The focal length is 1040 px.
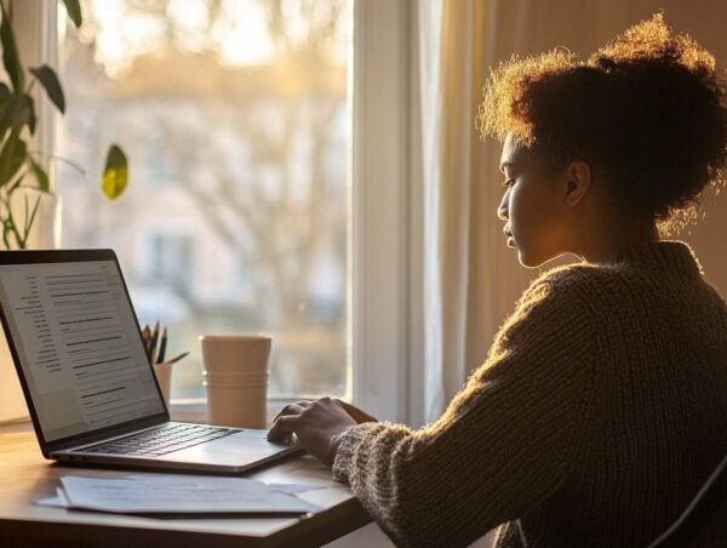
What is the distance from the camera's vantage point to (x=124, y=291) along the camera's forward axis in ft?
5.11

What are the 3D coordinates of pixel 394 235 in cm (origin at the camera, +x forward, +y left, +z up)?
(208, -6, 8)

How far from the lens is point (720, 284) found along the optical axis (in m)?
1.80

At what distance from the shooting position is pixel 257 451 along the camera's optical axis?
1279mm

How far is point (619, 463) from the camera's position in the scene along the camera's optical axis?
39.0 inches

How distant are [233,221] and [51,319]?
2.50 feet

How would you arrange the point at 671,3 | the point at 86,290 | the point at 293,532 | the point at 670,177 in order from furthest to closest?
the point at 671,3 > the point at 86,290 > the point at 670,177 > the point at 293,532

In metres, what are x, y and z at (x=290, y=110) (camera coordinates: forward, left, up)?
(2.12, 0.15, 0.33)

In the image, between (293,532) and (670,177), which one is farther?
(670,177)

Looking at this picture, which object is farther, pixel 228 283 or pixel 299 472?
pixel 228 283

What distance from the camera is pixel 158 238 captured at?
2129 mm

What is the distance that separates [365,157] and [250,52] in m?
0.32

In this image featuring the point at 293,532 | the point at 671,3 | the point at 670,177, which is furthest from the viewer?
the point at 671,3

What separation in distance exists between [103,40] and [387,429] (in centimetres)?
132

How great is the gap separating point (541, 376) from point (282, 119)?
1251mm

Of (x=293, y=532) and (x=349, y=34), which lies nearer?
(x=293, y=532)

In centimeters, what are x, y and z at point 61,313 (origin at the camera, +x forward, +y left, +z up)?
(142, 41, -5)

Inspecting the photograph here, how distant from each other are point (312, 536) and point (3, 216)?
4.15 feet

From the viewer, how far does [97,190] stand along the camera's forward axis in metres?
2.13

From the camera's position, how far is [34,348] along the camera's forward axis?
1341 millimetres

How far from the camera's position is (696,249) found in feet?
5.96

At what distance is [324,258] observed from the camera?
213cm

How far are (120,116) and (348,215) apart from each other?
0.51 metres
